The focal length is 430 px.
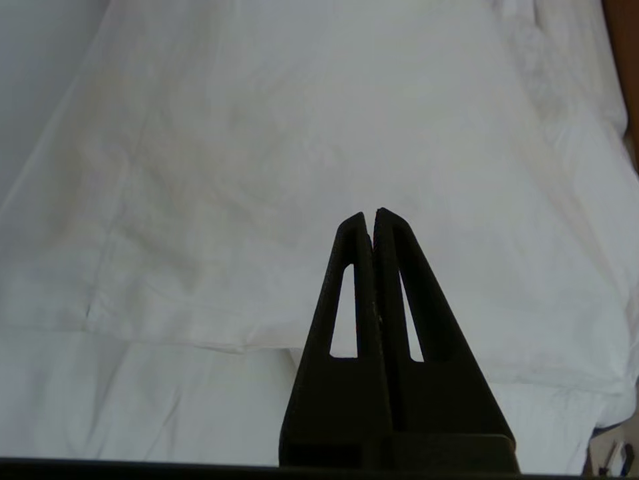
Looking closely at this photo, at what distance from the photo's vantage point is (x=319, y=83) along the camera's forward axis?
0.664ft

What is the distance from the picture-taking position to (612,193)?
0.694m

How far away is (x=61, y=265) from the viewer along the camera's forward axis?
17.3 cm

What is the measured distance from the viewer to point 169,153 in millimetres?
180

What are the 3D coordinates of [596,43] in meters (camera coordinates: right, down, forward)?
(0.974, -0.691, 1.486)

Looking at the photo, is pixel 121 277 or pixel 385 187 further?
pixel 385 187

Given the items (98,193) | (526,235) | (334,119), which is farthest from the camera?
(526,235)

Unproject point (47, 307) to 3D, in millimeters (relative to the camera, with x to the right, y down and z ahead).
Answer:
(-109, 27, 175)

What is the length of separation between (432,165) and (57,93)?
0.649 feet

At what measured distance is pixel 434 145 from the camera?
0.249 metres

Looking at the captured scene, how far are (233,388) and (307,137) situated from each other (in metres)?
0.157

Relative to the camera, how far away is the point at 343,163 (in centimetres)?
21.7

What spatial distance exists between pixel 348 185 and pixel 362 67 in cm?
5.9

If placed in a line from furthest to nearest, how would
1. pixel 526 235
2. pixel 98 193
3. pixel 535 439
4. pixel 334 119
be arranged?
1. pixel 535 439
2. pixel 526 235
3. pixel 334 119
4. pixel 98 193

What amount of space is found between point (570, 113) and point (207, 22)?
592 mm

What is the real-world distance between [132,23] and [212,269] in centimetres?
10.8

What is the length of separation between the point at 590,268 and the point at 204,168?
364 millimetres

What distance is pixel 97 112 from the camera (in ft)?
0.577

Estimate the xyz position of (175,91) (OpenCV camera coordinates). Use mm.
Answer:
(-59, -61, 179)

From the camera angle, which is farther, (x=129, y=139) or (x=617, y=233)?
(x=617, y=233)

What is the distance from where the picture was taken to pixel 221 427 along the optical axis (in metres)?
0.262

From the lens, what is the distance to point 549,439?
41.2 centimetres
